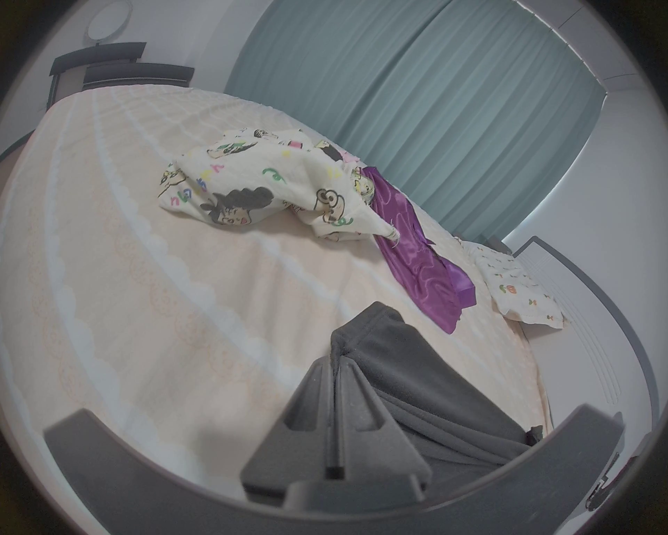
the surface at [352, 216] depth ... 7.1 inches
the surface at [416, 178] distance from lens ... 49.8 inches
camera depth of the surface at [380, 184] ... 13.2 inches
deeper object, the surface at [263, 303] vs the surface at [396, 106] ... the surface at [396, 106]
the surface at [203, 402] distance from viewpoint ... 2.5 inches
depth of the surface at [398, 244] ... 10.7 inches
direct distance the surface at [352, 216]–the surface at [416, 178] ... 55.8 inches
